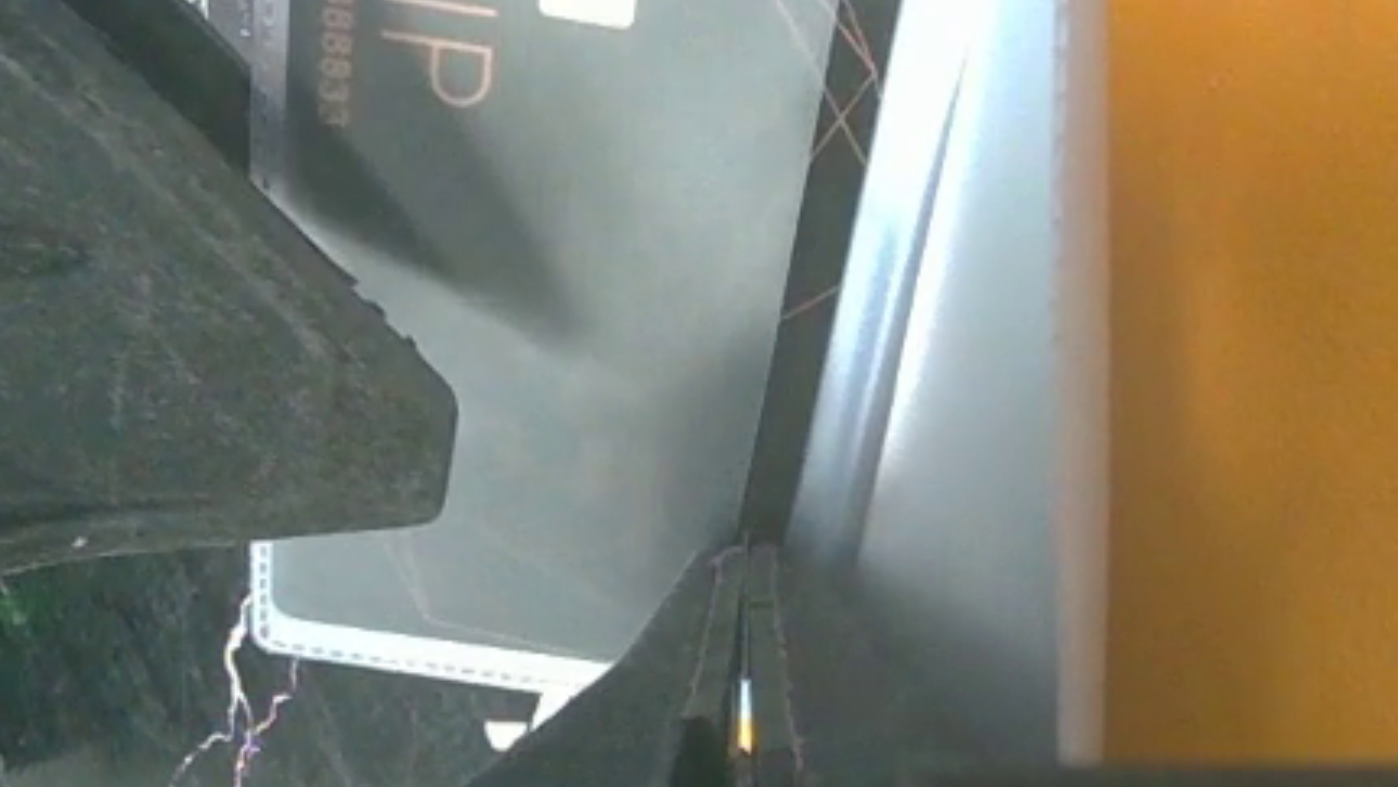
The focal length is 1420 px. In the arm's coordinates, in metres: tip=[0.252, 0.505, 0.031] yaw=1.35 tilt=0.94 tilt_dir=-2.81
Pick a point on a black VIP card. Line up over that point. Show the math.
Black VIP card: at (590, 222)
Going straight down, the gripper lands at: (798, 556)
Gap right in the picture: about -0.007 m
Gap up in the picture: about 0.037 m
Picture right, in the arm's axes = (cos(yaw), sin(yaw)) = (cos(1.35), sin(1.35)) = (0.219, 0.976)
Picture up, in the arm's axes = (-sin(yaw), cos(yaw)) = (-0.976, 0.219)
Move = gap right * picture right + gap up * picture up = -0.007 * (0.219, 0.976) + 0.037 * (-0.976, 0.219) = (-0.038, 0.001) m
New position = tip + move = (0.252, 0.505) + (-0.038, 0.001) = (0.214, 0.506) m
Distance to move = sqrt((-0.038)^2 + 0.001^2) = 0.038 m
Lined up before the move (within 0.02 m)? 0.038 >= 0.02, so no
